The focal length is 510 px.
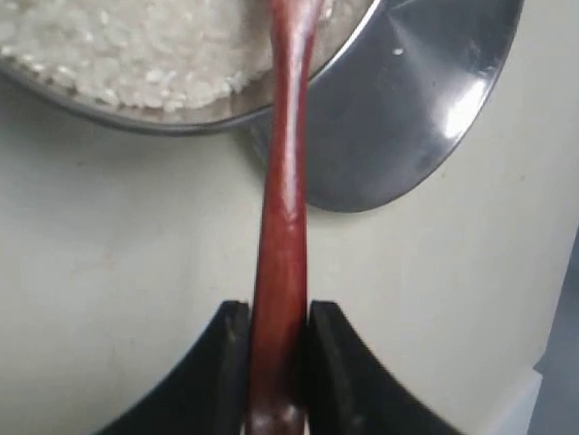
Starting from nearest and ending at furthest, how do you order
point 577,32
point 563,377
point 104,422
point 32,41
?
1. point 32,41
2. point 104,422
3. point 577,32
4. point 563,377

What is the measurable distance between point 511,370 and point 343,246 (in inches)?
20.16

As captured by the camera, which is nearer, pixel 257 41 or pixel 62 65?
pixel 62 65

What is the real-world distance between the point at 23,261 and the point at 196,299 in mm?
84

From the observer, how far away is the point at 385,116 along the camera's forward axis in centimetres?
27.0

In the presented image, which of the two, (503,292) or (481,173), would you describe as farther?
(503,292)

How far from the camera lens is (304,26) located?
0.115 meters

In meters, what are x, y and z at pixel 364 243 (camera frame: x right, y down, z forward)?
(0.048, 0.016, 0.323)

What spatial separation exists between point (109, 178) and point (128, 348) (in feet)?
0.269

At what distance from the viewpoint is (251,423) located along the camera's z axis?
10.3 centimetres

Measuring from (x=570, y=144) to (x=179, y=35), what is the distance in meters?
0.489

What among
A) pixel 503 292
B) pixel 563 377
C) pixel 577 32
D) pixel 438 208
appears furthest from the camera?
pixel 563 377

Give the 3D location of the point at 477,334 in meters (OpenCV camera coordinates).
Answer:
(0.198, 0.123, 0.546)

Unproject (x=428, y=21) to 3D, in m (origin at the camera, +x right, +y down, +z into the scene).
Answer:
(0.072, -0.102, 0.264)

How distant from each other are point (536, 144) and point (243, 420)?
424 mm

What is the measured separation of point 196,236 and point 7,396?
93 millimetres

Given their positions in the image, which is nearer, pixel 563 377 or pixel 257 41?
pixel 257 41

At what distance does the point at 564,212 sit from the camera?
57.7 centimetres

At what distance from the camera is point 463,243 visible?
16.84 inches

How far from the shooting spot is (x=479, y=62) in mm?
298

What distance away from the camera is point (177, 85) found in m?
0.123

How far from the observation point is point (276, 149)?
111mm

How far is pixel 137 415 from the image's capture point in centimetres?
7.2
